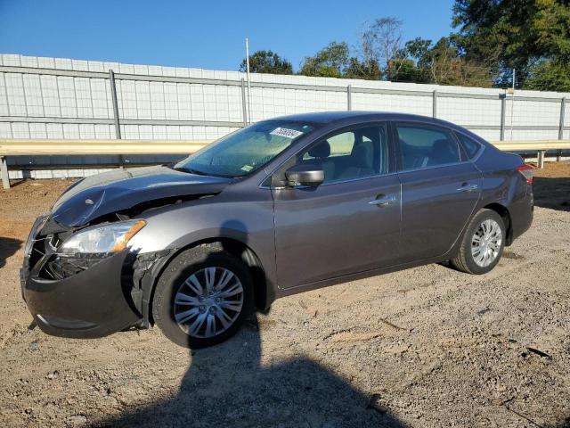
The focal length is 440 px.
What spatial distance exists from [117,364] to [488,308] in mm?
3086

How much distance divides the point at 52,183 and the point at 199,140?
3.60 metres

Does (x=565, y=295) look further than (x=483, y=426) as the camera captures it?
Yes

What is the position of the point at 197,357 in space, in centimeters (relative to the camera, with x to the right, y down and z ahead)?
(-62, 101, 313)

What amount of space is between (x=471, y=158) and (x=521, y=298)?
146 centimetres

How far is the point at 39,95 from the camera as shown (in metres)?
10.1

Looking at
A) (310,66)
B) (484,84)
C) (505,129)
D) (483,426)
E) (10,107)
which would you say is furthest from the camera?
(310,66)

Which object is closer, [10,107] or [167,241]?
[167,241]

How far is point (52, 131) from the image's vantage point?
10398 millimetres

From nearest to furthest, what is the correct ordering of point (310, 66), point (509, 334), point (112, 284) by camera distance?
point (112, 284) → point (509, 334) → point (310, 66)

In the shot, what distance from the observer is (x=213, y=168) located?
152 inches

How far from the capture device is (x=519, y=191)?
4.89m

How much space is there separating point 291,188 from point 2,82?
30.4 feet

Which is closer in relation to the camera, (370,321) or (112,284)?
(112,284)

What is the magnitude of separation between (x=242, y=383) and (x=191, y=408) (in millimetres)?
372

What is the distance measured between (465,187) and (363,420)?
2724mm

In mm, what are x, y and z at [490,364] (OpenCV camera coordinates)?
(1395, 1020, 3018)

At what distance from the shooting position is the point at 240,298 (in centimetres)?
326

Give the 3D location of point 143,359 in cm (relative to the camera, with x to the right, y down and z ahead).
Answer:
(-98, 101, 309)

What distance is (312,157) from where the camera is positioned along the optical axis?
3.71 metres

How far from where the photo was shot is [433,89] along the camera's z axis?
1546cm

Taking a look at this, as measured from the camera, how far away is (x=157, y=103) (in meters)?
11.4

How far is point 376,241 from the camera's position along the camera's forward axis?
3.81 meters
